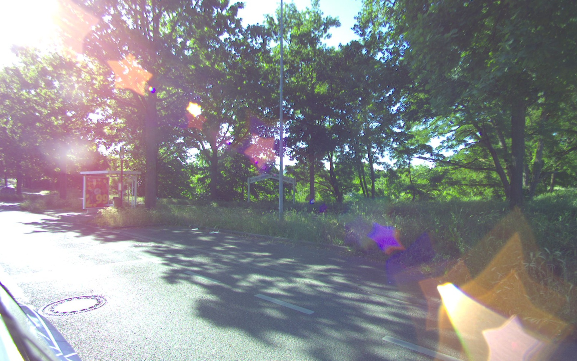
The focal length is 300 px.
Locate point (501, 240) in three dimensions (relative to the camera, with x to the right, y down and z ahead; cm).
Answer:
(357, 97, 491)

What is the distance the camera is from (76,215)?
58.7ft

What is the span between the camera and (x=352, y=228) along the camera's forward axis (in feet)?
26.6

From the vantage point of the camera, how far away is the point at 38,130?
820 inches

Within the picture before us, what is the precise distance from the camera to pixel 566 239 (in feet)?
16.7

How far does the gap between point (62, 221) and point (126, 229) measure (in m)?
7.23

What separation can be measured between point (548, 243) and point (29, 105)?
27714 mm

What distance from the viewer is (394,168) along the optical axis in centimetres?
2294

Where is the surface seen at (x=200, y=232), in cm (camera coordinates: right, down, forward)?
(-299, 184, 1072)

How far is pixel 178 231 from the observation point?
11.0 metres

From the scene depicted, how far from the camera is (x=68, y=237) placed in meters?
9.74

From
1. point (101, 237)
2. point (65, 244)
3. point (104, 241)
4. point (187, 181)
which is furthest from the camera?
point (187, 181)

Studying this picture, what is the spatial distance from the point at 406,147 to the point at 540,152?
30.3ft

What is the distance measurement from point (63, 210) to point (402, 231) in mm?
23629

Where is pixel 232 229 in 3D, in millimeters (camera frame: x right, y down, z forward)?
(-1777, 1652, 10248)

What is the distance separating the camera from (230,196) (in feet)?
85.0

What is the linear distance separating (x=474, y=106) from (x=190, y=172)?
28.0m

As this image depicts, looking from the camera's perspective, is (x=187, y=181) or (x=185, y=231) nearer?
(x=185, y=231)

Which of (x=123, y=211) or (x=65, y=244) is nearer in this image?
(x=65, y=244)

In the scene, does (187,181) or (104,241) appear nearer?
(104,241)

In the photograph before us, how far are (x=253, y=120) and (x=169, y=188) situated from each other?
23365mm

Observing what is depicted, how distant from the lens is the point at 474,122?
19.7 metres

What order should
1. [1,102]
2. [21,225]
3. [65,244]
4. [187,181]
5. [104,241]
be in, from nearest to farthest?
1. [65,244]
2. [104,241]
3. [21,225]
4. [1,102]
5. [187,181]
